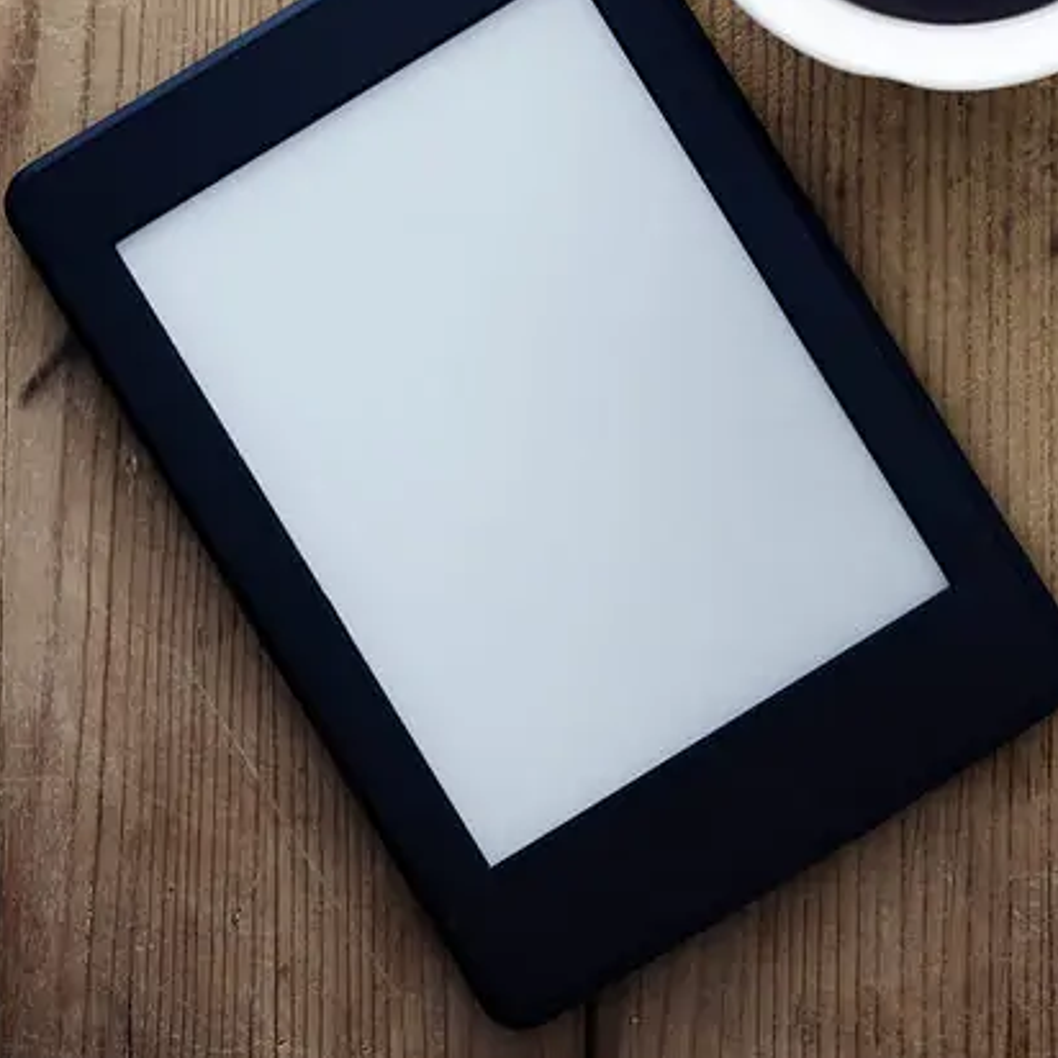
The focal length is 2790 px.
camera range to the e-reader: 49 centimeters
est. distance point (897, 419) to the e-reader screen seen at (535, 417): 6 centimeters
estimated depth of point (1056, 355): 49 centimeters
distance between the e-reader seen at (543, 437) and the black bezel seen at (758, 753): 7 centimeters
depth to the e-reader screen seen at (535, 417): 49 centimeters
